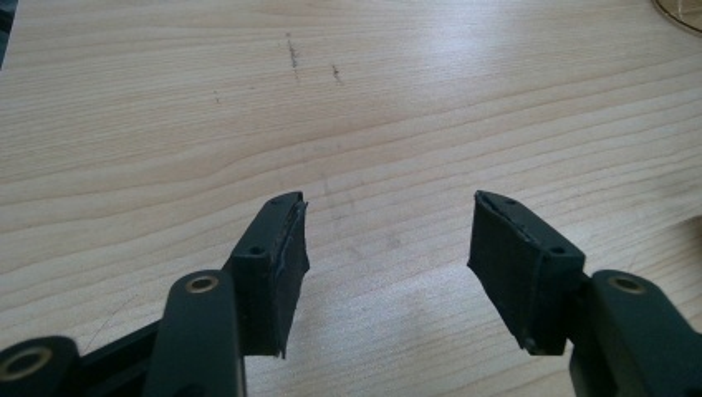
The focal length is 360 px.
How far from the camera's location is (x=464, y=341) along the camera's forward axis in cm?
12.9

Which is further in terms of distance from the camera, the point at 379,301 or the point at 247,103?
the point at 247,103

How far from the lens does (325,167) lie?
0.165 metres

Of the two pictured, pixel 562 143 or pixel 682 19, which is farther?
pixel 682 19

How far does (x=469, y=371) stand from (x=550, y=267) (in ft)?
0.236

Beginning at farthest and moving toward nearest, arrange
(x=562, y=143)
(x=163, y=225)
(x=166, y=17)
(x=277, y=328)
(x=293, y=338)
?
(x=166, y=17), (x=562, y=143), (x=163, y=225), (x=293, y=338), (x=277, y=328)

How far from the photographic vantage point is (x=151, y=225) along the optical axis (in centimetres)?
14.8

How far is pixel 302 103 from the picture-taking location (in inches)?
7.22

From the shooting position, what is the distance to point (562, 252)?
0.071m

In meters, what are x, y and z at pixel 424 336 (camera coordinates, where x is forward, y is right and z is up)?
(0.130, 0.027, -0.050)

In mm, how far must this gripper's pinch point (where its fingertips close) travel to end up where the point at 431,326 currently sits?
48

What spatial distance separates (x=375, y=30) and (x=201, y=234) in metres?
0.153

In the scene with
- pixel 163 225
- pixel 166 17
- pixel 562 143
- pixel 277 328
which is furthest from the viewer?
pixel 166 17

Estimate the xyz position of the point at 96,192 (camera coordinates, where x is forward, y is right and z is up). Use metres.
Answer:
(0.155, -0.110, 0.003)

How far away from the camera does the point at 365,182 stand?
0.161 m

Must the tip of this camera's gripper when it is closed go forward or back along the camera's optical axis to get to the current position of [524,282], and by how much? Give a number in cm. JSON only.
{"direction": "back", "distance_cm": 3.7}

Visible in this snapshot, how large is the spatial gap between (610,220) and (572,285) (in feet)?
0.362

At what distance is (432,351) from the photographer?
0.418 feet

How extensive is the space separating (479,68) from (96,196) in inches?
7.91

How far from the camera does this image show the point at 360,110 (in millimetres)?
183

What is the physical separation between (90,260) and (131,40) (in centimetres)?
13.3

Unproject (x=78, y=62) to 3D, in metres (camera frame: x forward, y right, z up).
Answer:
(0.193, -0.148, 0.074)

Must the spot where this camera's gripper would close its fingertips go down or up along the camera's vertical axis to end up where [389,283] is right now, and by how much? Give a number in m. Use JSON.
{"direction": "down", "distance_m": 0.025}

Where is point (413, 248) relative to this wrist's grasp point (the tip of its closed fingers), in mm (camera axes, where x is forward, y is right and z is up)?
(33, 16, -13)

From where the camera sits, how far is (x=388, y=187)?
0.160 m

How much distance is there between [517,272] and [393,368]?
66 millimetres

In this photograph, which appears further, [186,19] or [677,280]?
[186,19]
